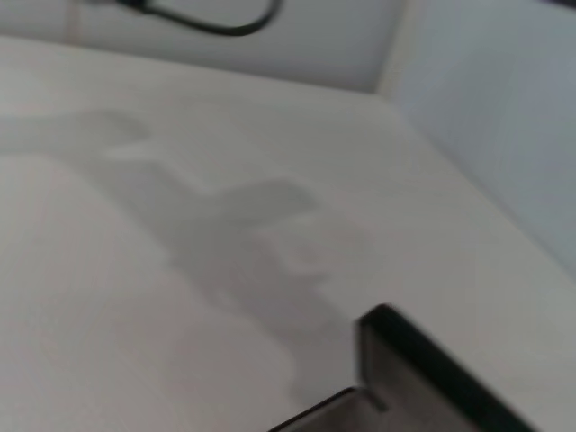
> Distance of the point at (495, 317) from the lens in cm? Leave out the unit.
39.3
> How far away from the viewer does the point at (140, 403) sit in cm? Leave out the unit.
25.3
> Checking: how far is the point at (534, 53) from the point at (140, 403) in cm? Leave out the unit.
44.2
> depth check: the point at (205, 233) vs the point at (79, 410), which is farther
point at (205, 233)
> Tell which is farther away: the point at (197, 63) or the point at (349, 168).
point at (197, 63)
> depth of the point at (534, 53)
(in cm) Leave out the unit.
49.5
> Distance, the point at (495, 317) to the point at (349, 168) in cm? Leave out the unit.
19.9
